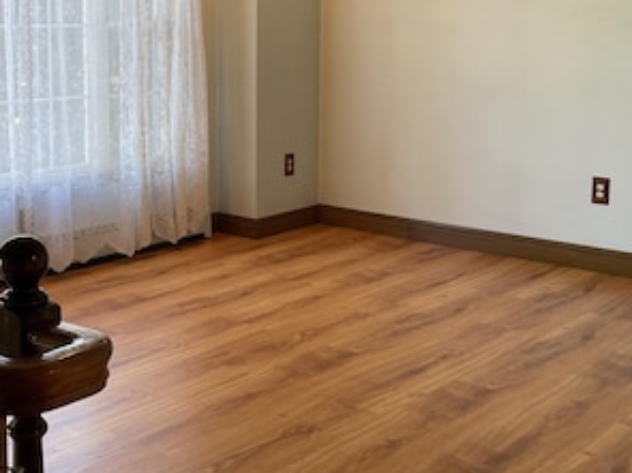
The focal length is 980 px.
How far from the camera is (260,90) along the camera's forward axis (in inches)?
215

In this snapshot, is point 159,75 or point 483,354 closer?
point 483,354

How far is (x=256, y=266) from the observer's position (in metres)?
5.03

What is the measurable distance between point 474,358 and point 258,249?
1840mm

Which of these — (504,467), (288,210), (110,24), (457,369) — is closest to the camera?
(504,467)

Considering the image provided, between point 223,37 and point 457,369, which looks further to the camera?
point 223,37

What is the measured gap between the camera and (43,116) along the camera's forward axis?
452 cm

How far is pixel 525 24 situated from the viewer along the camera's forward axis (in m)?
5.08

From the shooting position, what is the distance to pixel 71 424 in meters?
3.10

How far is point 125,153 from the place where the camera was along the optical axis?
4.99 metres

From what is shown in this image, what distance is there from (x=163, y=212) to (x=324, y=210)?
3.71 ft

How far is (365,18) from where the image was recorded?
5.61 meters

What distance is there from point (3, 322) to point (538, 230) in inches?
171

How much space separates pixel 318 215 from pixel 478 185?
1.07 m

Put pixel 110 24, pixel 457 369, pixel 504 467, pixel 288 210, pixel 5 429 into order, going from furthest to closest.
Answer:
1. pixel 288 210
2. pixel 110 24
3. pixel 457 369
4. pixel 504 467
5. pixel 5 429

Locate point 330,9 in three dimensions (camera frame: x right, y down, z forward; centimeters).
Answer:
(9, -134, 575)

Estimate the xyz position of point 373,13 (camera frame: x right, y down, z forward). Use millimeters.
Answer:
(329, -1274, 5577)

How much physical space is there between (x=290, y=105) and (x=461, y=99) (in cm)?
98

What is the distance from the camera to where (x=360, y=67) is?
5.69m

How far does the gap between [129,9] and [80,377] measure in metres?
3.98

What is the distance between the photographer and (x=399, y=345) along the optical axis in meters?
3.93

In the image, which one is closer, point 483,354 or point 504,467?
point 504,467

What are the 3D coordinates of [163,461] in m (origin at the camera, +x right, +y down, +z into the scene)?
(-0.45, 0.66, 2.89)
